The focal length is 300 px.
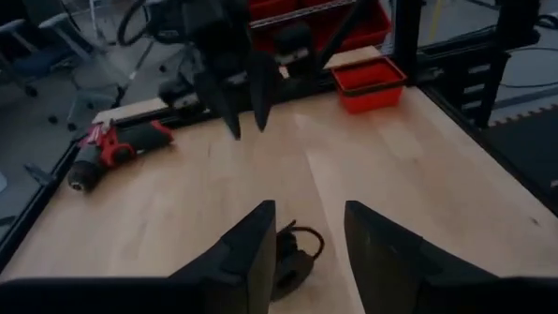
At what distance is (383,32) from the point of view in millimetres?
1916

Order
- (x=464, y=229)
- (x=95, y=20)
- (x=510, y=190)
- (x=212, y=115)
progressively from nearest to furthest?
1. (x=464, y=229)
2. (x=510, y=190)
3. (x=212, y=115)
4. (x=95, y=20)

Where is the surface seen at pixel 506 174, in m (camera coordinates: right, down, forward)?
(0.297, 0.023, 0.386)

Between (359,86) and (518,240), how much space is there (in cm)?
39.3

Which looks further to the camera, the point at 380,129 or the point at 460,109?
the point at 460,109

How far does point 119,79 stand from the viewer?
10.672ft

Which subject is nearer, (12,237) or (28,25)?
(12,237)

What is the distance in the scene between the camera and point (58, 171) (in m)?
0.58

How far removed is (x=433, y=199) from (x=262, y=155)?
274 mm

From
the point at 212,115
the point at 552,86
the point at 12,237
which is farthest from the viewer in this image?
the point at 552,86

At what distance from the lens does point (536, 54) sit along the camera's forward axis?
2019 mm

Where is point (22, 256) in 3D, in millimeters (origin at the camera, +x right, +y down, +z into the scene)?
(-387, 149, 454)

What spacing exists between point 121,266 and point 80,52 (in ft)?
8.91

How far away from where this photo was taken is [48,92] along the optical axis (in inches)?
133.97

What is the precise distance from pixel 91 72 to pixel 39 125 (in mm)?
794

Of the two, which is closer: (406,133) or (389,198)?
(389,198)

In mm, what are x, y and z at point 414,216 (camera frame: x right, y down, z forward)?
(166, 74, 367)

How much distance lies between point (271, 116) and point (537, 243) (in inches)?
17.89

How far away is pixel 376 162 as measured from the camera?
1.489 feet

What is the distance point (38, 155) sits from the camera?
7.646 ft

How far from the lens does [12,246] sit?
1.519 ft

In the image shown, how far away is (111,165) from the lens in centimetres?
57.2

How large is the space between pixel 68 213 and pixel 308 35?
486mm
